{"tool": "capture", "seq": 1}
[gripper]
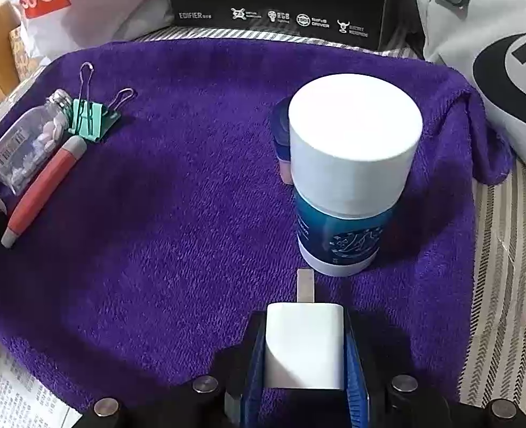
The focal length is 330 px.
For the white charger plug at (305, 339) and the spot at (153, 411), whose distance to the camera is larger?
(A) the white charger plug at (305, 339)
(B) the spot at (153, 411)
(A) the white charger plug at (305, 339)
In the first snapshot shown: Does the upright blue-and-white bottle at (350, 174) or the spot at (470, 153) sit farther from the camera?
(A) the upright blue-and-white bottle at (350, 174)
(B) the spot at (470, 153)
(B) the spot at (470, 153)
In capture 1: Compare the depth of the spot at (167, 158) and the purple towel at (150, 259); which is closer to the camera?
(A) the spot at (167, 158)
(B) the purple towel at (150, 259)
(B) the purple towel at (150, 259)
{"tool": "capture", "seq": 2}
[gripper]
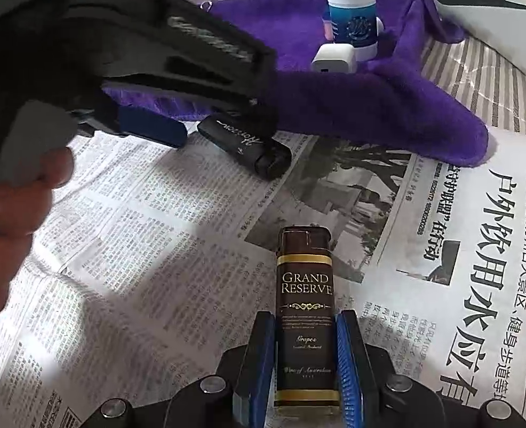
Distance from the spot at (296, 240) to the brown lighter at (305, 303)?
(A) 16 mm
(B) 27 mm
(B) 27 mm
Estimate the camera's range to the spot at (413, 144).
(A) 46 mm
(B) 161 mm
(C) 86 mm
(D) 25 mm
(B) 161 mm
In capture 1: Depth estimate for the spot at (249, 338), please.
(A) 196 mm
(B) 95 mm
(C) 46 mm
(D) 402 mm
(B) 95 mm
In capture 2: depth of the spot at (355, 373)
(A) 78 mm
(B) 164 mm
(A) 78 mm
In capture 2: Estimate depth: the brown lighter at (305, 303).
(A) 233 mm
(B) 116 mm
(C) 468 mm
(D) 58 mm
(B) 116 mm
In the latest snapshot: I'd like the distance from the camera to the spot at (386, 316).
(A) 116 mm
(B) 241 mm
(A) 116 mm
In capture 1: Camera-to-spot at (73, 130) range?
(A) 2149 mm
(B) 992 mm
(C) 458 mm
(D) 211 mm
(D) 211 mm
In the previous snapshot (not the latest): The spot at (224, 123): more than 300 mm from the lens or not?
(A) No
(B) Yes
(A) No
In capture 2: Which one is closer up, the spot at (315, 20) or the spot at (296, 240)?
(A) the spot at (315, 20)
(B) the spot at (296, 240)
(B) the spot at (296, 240)
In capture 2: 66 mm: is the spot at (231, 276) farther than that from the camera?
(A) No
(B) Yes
(B) Yes
